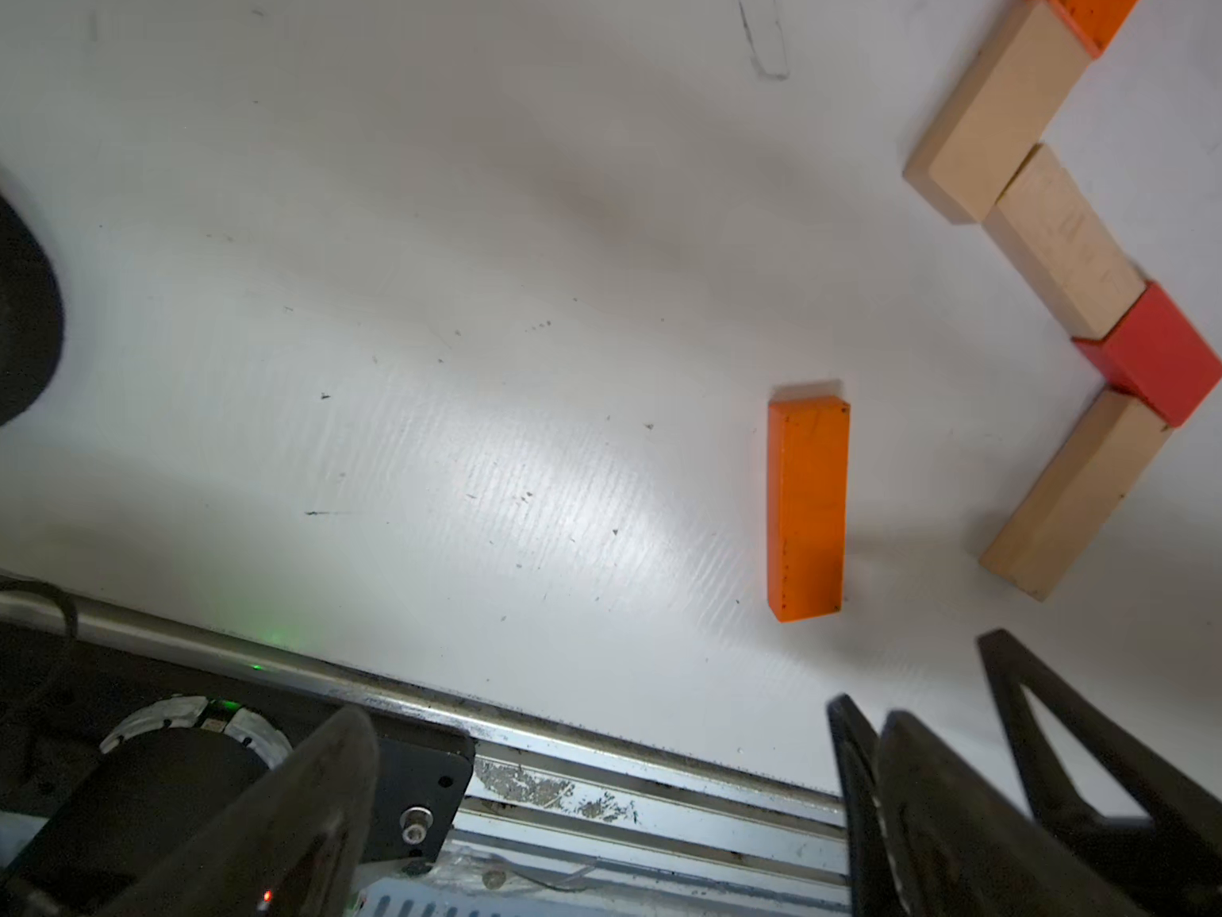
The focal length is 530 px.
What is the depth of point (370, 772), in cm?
9.4
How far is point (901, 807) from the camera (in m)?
0.09
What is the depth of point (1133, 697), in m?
0.29
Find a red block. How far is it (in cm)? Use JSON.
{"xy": [1155, 356], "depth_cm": 21.3}
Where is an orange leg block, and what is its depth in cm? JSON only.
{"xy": [806, 425], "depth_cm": 20.2}
